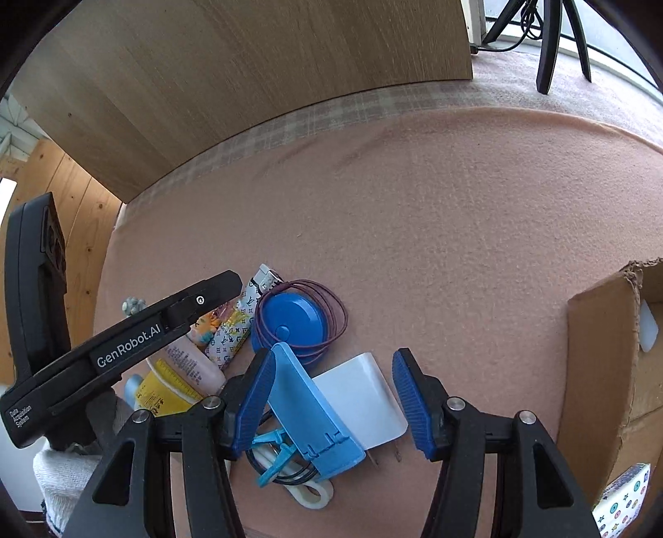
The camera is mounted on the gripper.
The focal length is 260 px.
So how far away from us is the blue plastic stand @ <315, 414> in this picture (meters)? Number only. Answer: 0.114
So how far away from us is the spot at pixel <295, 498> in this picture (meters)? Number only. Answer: 0.117
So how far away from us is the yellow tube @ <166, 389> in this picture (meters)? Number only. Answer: 0.175
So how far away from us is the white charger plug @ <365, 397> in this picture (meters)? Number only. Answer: 0.112
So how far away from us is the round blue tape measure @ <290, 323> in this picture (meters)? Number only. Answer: 0.144
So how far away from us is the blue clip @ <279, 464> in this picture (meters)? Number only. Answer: 0.116
